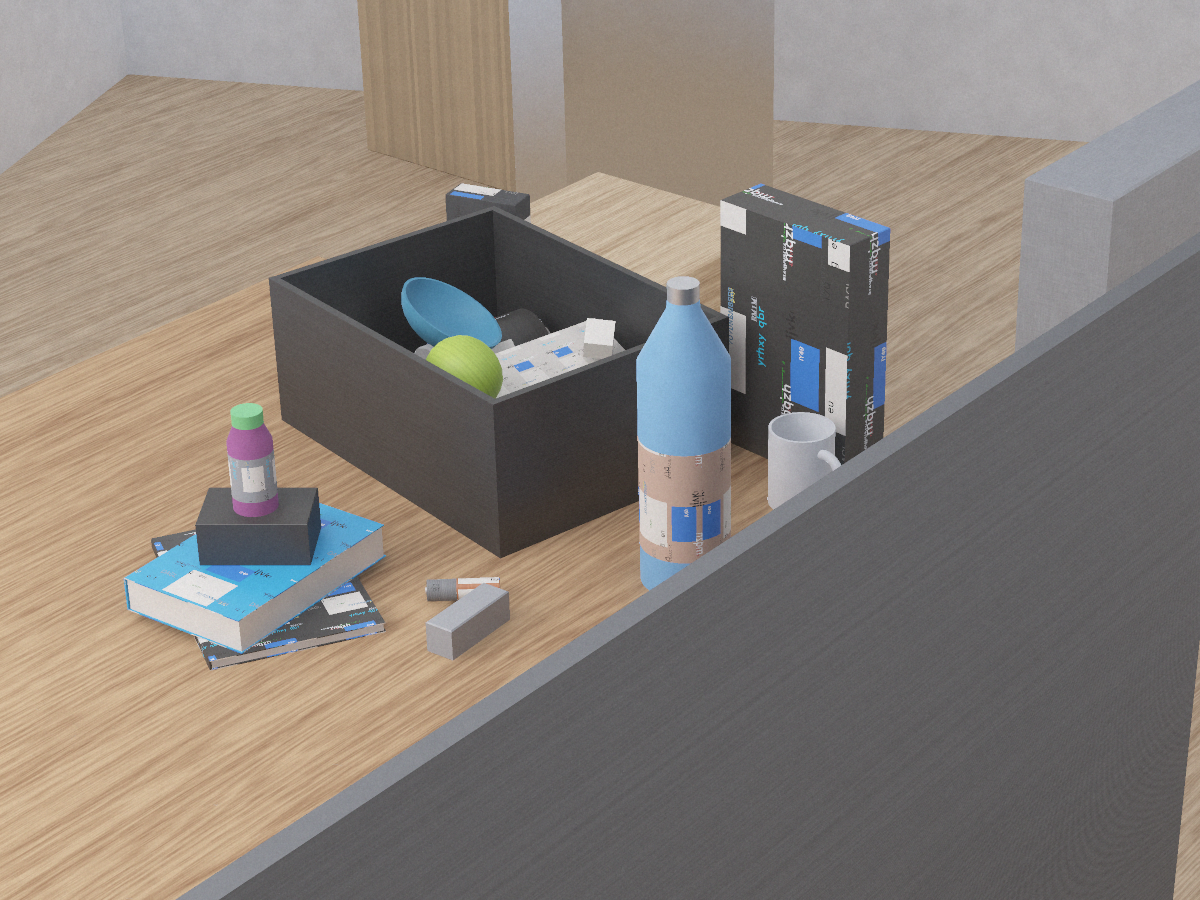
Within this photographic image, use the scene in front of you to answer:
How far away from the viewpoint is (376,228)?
5.59 m

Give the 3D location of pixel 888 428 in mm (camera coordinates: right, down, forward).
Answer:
(536, -40, 4683)

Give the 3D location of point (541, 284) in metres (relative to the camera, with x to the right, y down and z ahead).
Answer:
(-0.065, -0.184, 2.809)

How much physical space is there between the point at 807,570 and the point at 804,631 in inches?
2.05

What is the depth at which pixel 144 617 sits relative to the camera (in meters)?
2.40

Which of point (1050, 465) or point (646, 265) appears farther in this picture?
point (646, 265)

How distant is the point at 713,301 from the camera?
13.501 ft

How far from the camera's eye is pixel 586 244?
13.597ft

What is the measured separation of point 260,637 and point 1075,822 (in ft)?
2.60

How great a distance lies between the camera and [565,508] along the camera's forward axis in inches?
99.25

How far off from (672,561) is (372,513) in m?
0.35

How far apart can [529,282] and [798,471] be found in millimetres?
461

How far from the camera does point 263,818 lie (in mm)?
2114

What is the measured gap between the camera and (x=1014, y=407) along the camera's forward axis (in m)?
2.06

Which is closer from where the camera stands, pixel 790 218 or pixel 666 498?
pixel 666 498

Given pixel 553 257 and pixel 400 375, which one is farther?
pixel 553 257

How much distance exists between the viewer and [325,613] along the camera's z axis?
2.38 m
